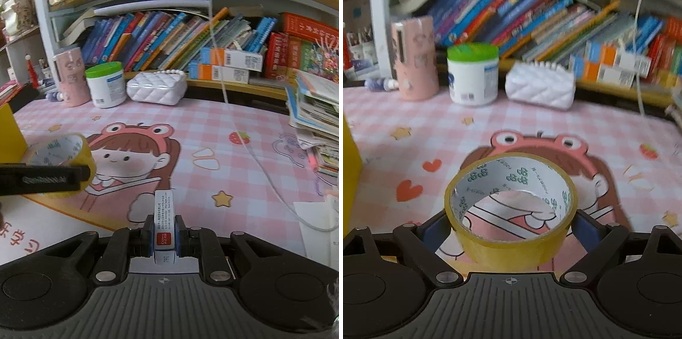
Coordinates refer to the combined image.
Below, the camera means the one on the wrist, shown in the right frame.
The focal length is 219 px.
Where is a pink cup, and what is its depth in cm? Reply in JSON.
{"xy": [415, 57], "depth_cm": 34.0}
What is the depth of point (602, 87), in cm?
42.4
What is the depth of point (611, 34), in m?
0.403
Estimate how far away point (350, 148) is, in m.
0.220
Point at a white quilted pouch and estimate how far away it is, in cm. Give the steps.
Position in the image: (541, 88)
Edge pixels: (505, 77), (575, 89)
Size in the image = √((575 − 505)² + (89 − 77)²) = 71 px
True size ≈ 12.3 cm
Depth = focal length × true size / size in the image = 219 × 12.3 / 71 = 37.9 cm
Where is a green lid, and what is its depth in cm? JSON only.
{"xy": [473, 53], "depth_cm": 33.1}
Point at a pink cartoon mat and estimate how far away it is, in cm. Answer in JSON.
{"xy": [541, 122], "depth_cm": 35.7}
